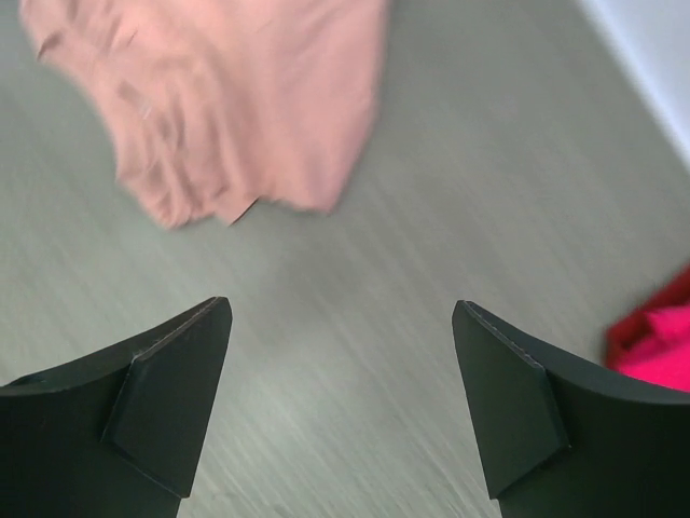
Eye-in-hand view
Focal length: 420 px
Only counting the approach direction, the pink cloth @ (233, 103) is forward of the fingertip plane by 241 millimeters.
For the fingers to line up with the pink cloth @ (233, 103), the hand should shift 93 millimeters to the left.
